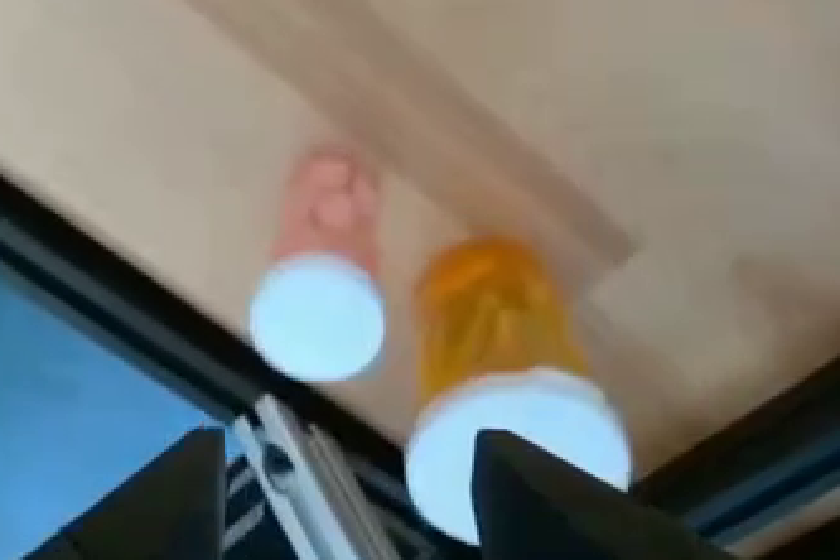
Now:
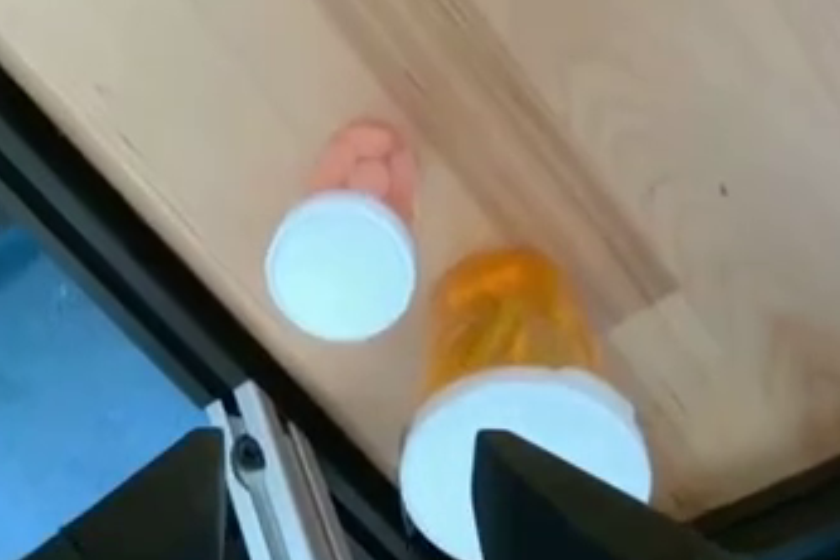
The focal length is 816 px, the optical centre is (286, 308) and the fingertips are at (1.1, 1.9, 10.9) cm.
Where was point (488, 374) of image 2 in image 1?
[473, 385]
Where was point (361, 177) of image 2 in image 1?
[326, 206]
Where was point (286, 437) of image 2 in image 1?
[308, 439]
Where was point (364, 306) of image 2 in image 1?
[342, 354]
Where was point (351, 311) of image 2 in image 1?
[331, 360]
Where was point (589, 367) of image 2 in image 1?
[559, 360]
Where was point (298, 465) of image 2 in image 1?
[324, 462]
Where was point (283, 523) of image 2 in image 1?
[316, 511]
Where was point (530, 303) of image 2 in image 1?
[502, 296]
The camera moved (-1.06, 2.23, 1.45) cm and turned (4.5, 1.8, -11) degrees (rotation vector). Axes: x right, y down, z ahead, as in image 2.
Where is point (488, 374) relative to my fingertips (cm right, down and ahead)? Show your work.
Match in image 1: (473, 385)
Lens distortion: small
With the camera's turn undone = (473, 385) rotated by (-4.5, -1.8, 11) degrees = (424, 481)
Parallax in y = 481 - 374 = 107 px
Pixels from centre = 481 - 308 = 173 px
Depth = (focal length * move down - pixels from centre * move ahead) / parallax = (816 * 2.23 - 173 * 1.45) / 107 = (1819.68 - 250.85) / 107 = 1568.83 / 107 = 14.7 cm
Right of the camera = (x - centre x) * depth / focal length = (488 - 286) * 14.7 / 816 = 3.6 cm
Down from the camera = (y - centre y) * depth / focal length = (374 - 308) * 14.7 / 816 = 1.2 cm
From the fingertips = (right, down, depth) - fingertips = (3.6, 1.2, 14.7) - (1.1, 1.9, 10.9) = (2.5, -0.7, 3.8) cm
Is that point where the fingertips would close? no
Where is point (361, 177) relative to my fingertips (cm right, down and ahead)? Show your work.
Match in image 1: (326, 206)
Lens distortion: small
With the camera's turn undone = (326, 206) rotated by (-4.5, -1.8, 11) degrees = (313, 277)
Parallax in y = 277 - 177 = 100 px
Pixels from centre = 277 - 308 = -31 px
Depth = (focal length * move down - pixels from centre * move ahead) / parallax = (816 * 2.23 - (-31) * 1.45) / 100 = (1819.68 - (-44.95)) / 100 = 1864.63 / 100 = 18.6 cm
Right of the camera = (x - centre x) * depth / focal length = (361 - 286) * 18.6 / 816 = 1.7 cm
Down from the camera = (y - centre y) * depth / focal length = (177 - 308) * 18.6 / 816 = -3.0 cm
From the fingertips = (right, down, depth) - fingertips = (1.7, -3.0, 18.6) - (1.1, 1.9, 10.9) = (0.6, -4.9, 7.7) cm
Is that point where the fingertips would close? no
